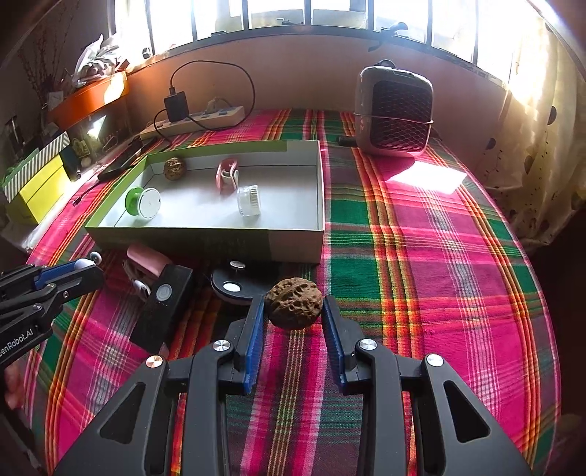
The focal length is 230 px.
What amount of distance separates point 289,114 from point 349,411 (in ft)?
1.675

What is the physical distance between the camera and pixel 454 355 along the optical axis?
0.371 feet

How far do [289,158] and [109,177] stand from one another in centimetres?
34.0

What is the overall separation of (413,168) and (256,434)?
341mm

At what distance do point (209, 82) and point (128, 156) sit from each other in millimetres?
278

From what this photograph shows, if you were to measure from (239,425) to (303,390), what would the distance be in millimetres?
44

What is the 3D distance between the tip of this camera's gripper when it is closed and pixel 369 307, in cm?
5.6

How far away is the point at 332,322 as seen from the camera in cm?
9.4

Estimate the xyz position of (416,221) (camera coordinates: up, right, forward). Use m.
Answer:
(0.024, 0.127, 0.202)

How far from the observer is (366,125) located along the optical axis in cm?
25.6

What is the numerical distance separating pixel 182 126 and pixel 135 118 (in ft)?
0.948

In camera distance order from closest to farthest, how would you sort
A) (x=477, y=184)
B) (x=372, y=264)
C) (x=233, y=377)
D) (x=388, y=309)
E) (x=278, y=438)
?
(x=233, y=377), (x=278, y=438), (x=388, y=309), (x=372, y=264), (x=477, y=184)

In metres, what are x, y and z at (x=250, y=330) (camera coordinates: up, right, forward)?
(-0.035, -0.017, 0.088)

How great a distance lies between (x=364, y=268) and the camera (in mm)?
167

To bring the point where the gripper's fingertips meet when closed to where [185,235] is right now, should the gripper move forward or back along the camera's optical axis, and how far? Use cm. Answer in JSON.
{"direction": "forward", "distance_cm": 2.8}

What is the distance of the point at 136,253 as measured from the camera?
0.499 ft

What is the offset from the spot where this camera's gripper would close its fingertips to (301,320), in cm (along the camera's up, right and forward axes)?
(0.0, 0.4, -2.4)

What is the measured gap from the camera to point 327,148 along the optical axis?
1.013ft

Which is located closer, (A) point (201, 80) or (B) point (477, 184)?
(B) point (477, 184)

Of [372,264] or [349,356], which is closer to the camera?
[349,356]

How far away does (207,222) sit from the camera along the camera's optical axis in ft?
0.676

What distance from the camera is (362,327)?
136mm

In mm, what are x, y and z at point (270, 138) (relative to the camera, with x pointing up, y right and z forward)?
(177, -34, 341)

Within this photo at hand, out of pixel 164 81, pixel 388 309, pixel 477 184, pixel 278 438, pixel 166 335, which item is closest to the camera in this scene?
pixel 278 438

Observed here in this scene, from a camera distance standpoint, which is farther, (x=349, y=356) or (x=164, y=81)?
(x=164, y=81)

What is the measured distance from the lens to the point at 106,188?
0.282m

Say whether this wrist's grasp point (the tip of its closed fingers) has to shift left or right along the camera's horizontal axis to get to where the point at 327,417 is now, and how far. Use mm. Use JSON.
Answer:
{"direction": "right", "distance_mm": 19}
